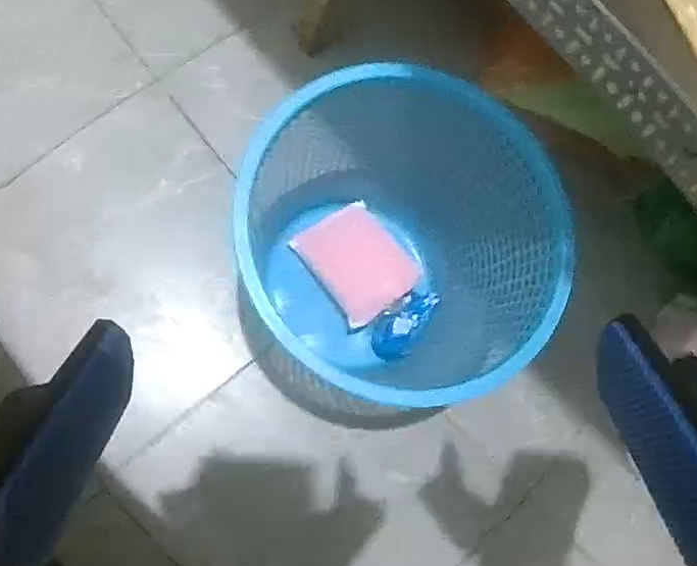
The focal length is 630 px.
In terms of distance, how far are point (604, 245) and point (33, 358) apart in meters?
0.64

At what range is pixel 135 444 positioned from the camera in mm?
554

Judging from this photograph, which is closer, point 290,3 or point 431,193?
point 431,193

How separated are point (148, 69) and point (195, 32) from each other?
0.07 meters

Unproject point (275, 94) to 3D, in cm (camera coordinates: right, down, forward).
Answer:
(-8.2, -20.5, 66.0)

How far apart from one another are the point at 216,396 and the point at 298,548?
16.7cm

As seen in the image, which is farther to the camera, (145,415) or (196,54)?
(196,54)

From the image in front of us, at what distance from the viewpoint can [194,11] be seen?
0.66m

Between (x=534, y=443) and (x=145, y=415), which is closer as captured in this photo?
(x=145, y=415)

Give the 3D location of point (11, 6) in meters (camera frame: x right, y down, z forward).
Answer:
(-0.404, -0.305, 0.609)

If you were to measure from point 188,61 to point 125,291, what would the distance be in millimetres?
263

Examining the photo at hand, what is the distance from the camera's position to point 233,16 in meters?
0.67

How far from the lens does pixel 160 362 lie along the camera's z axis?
22.68 inches

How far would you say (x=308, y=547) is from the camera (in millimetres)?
569

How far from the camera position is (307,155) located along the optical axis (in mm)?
517

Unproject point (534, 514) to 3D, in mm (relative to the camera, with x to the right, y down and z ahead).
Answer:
(194, 257, 625)

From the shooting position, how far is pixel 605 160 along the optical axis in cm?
66.1

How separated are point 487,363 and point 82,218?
0.41 m

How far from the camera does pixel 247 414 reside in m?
0.58

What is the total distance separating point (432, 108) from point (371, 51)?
0.25 m

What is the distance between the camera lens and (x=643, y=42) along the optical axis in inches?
12.66
